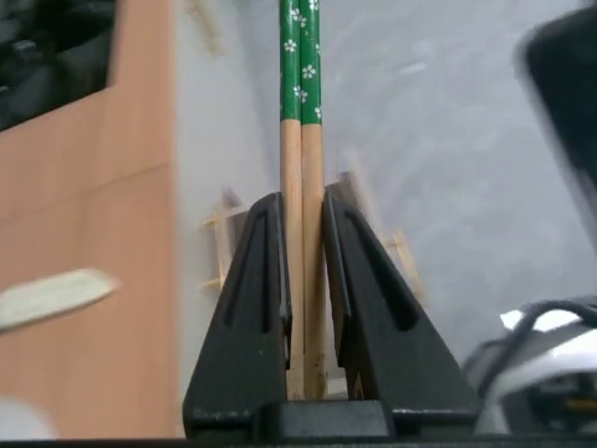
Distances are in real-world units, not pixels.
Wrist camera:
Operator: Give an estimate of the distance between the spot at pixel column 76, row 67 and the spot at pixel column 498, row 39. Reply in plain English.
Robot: Roughly 1230 mm in a straight line.
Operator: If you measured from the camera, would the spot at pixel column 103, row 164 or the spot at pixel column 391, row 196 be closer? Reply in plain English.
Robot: The spot at pixel column 103, row 164, I think.
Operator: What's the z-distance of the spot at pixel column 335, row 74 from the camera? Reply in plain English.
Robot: Close to 1346 mm.
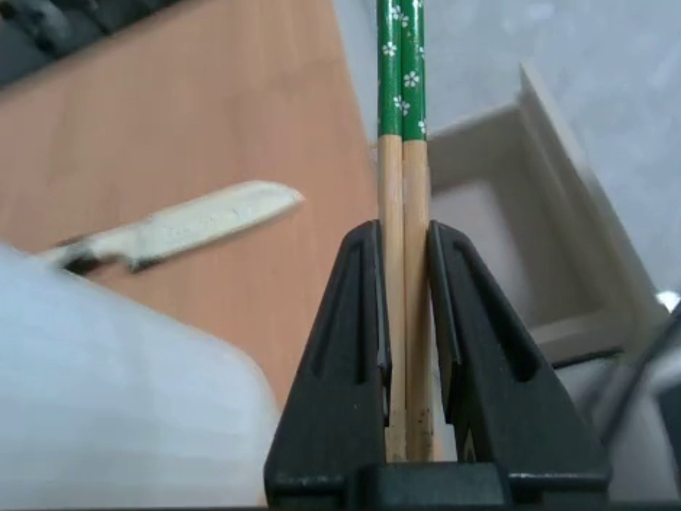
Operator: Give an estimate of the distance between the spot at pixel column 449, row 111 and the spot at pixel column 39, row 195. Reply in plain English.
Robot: Roughly 889 mm in a straight line.
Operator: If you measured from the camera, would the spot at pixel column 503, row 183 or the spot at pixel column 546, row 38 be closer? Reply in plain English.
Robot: The spot at pixel column 503, row 183, I think.
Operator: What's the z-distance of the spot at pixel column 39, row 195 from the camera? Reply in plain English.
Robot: Close to 449 mm.
